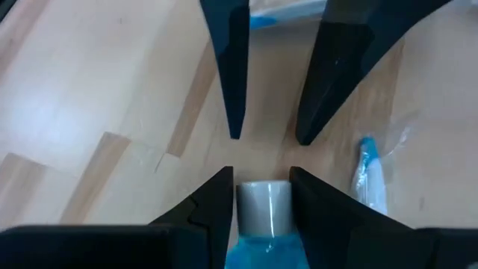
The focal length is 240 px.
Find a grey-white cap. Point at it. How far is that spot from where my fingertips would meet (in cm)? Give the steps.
Where the fingertips would meet: pixel (262, 176), depth ~ 10.9 cm
Grey-white cap: pixel (264, 196), depth ~ 8.8 cm
Forward = object depth - fingertip depth = 8.8 - 10.9 = -2.1 cm
Right of the fingertips ~ -0.1 cm
Down from the fingertips ~ 0.4 cm
Straight-line distance = sqrt(forward**2 + right**2 + down**2) = sqrt((-2.1)**2 + (-0.1)**2 + 0.4**2) = 2.1 cm
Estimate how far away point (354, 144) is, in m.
0.113
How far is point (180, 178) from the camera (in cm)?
11.4
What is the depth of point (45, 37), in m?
0.143
